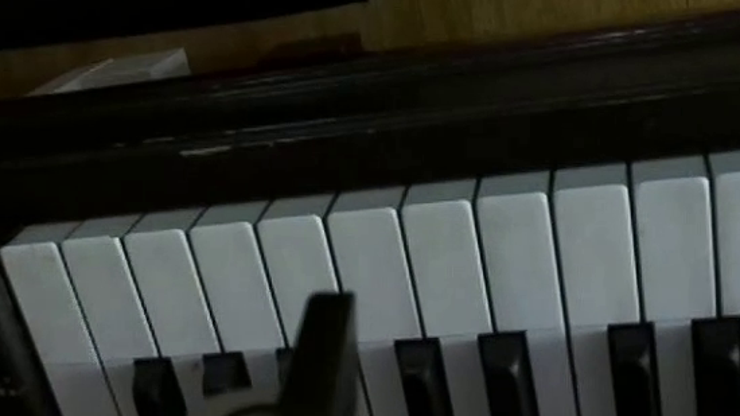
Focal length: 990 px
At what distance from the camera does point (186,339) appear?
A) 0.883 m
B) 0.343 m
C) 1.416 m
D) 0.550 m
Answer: B
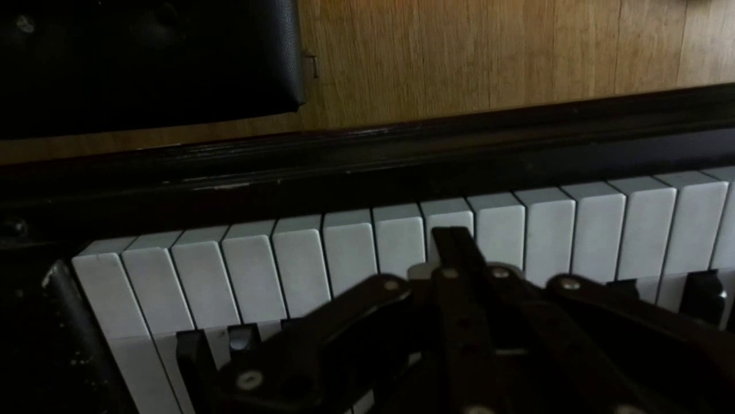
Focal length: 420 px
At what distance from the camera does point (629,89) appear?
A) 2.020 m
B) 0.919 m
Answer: B
